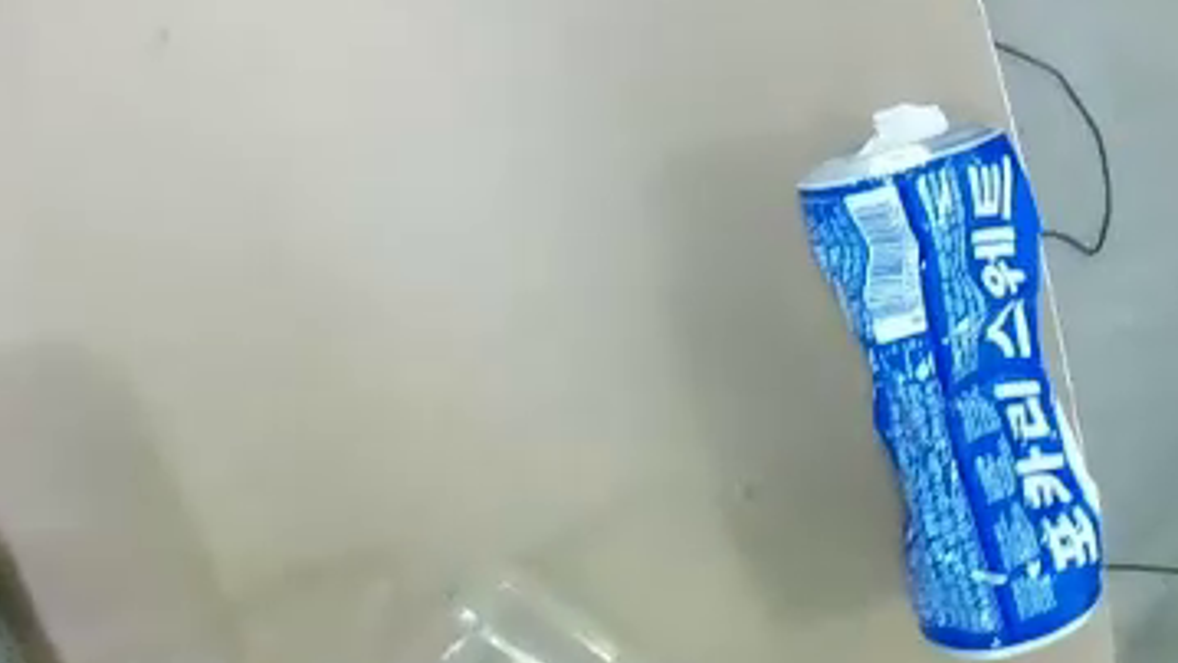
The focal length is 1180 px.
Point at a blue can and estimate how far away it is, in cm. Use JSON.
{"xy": [956, 388], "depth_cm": 27.0}
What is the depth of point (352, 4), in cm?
27.6
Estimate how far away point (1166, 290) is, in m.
1.226
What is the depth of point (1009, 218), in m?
0.264
